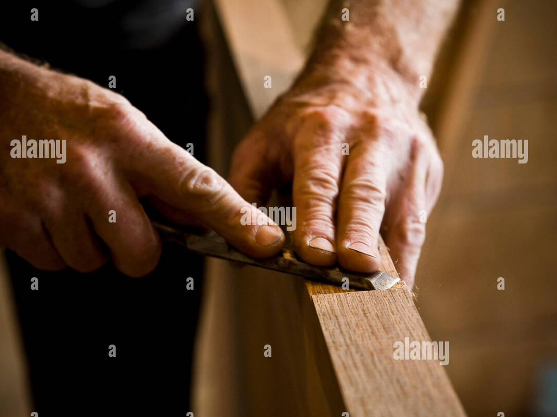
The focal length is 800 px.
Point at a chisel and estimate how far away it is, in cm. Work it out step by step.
Pixel: (272, 262)
Endpoints: (151, 222), (391, 286)
Span in the image = √((391 − 151)² + (286 − 222)²) = 248 px
Real span ≈ 12.0 cm
Distance from the camera = focal length × real span / span in the image = 800 × 12.0 / 248 = 38.7 cm
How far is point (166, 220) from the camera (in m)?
0.42
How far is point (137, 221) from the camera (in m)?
0.41
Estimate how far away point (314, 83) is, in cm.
47.8
